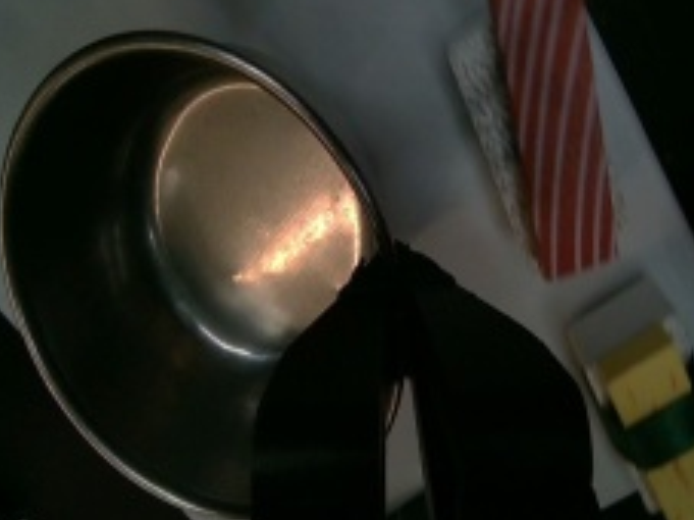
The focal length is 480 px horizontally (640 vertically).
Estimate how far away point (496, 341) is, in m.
0.09
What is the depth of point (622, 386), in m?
0.18
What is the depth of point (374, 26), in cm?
18.6
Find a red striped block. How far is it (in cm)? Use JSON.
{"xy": [557, 114], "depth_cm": 15.3}
